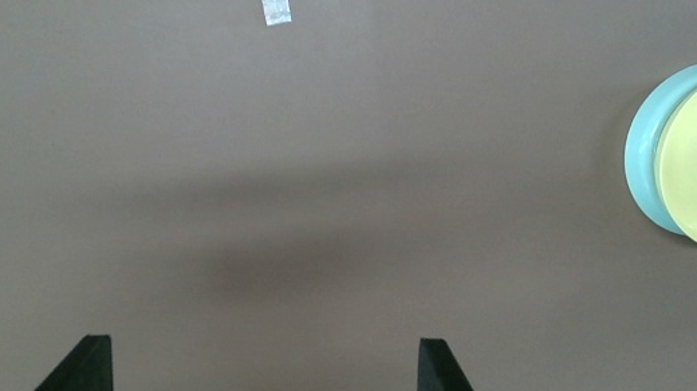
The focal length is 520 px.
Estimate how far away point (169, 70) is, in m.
0.492
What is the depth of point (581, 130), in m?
0.518
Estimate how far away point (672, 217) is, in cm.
49.4
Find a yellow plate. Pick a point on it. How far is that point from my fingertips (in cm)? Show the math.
Where the fingertips would meet: pixel (266, 349), depth ≈ 16.4 cm
Yellow plate: pixel (689, 157), depth ≈ 48.3 cm
Forward = object depth - fingertip depth = 48.3 - 16.4 = 31.9 cm
Right of the fingertips ≈ 37.7 cm
Down from the fingertips ≈ -5.8 cm
Total distance = √(forward² + right² + down²) = √(31.9² + 37.7² + (-5.8)²) = 49.7 cm
